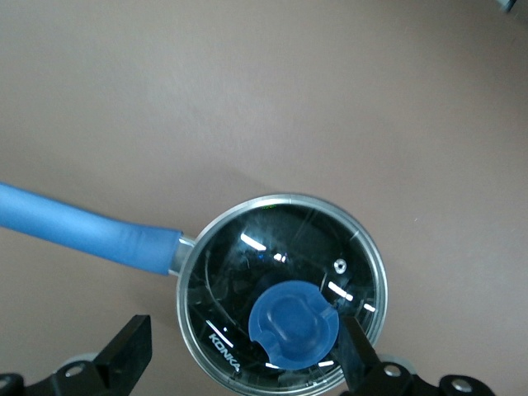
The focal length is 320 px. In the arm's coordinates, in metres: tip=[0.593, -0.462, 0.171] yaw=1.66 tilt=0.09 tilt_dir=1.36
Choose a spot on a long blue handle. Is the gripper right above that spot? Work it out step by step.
Long blue handle: pixel (99, 235)
Where the gripper would land: (244, 261)
Gap right in the image ≈ -0.108 m
Gap up in the image ≈ 0.031 m
Image right, in the arm's axes = (cos(yaw), sin(yaw)) = (cos(1.66), sin(1.66)) = (-0.089, 0.996)
Image up, in the arm's axes = (-sin(yaw), cos(yaw)) = (-0.996, -0.089)
Move = gap right × image right + gap up × image up = -0.108 × (-0.089, 0.996) + 0.031 × (-0.996, -0.089) = (-0.021, -0.110) m
New position = tip + move = (0.593, -0.462) + (-0.021, -0.110) = (0.572, -0.572) m
Distance to move = √((-0.021)² + (-0.110)²) = 0.112 m
Lined up (within 0.02 m)? 0.112 ≥ 0.02, so no
